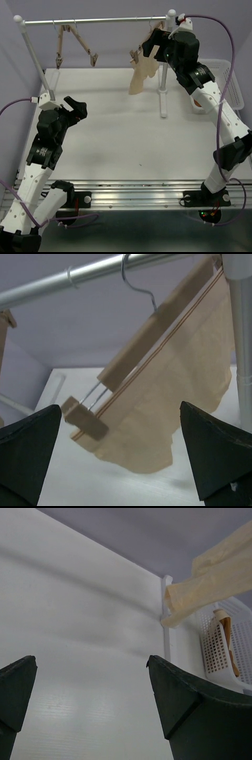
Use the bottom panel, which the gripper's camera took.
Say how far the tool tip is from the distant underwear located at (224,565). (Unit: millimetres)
Close to 344 millimetres.
